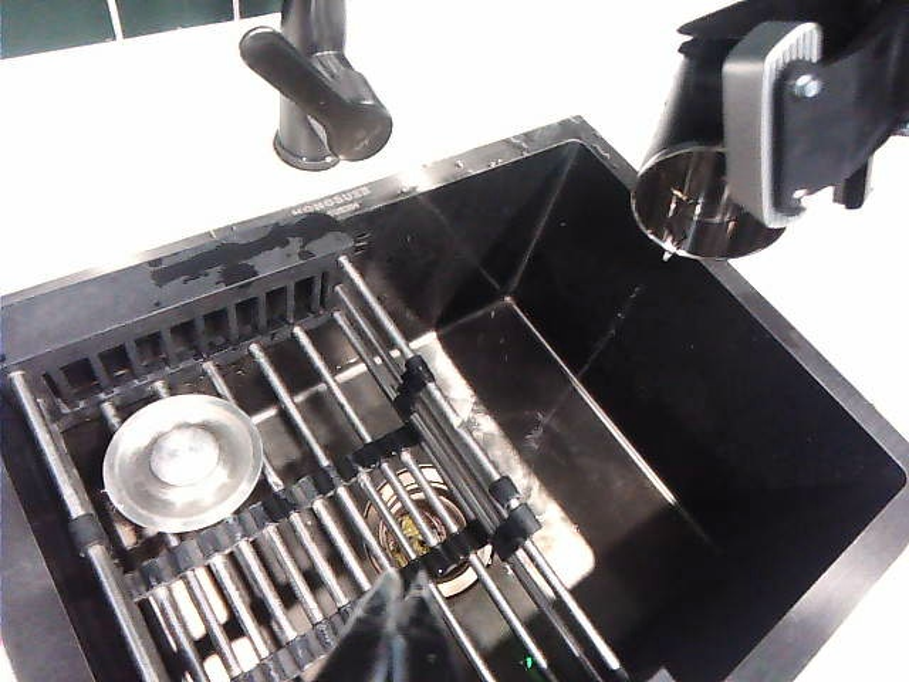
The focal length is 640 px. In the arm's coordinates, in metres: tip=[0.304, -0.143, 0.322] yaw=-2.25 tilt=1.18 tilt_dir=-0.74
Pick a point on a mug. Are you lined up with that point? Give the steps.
Mug: at (696, 186)
Where the gripper would land if lowered vertically: below the picture
Offset right in the picture: about 0.158 m
Offset up in the picture: about 0.277 m
Picture right, in the arm's axes = (cos(yaw), sin(yaw)) = (cos(-2.25), sin(-2.25)) = (-0.628, -0.778)
Picture up, in the arm's axes = (-sin(yaw), cos(yaw)) = (0.778, -0.628)
Move = offset right * picture right + offset up * picture up = 0.158 * (-0.628, -0.778) + 0.277 * (0.778, -0.628) = (0.116, -0.297) m
Goal = tip + move = (0.304, -0.143) + (0.116, -0.297) = (0.420, -0.440) m
Length of the move = sqrt(0.116^2 + (-0.297)^2) = 0.319 m
Lined up (within 0.02 m)? 0.319 >= 0.02, so no
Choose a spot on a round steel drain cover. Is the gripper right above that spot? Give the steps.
Round steel drain cover: at (183, 463)
Where the gripper would land if lowered vertically: below the picture
Offset right in the picture: about -0.117 m
Offset up in the picture: about 0.146 m
Picture right, in the arm's axes = (cos(yaw), sin(yaw)) = (cos(-2.25), sin(-2.25)) = (-0.628, -0.778)
Picture up, in the arm's axes = (-sin(yaw), cos(yaw)) = (0.778, -0.628)
Move = offset right * picture right + offset up * picture up = -0.117 * (-0.628, -0.778) + 0.146 * (0.778, -0.628) = (0.187, -0.001) m
Goal = tip + move = (0.304, -0.143) + (0.187, -0.001) = (0.491, -0.144) m
Length of the move = sqrt(0.187^2 + (-0.001)^2) = 0.187 m
Lined up (within 0.02 m)? 0.187 >= 0.02, so no
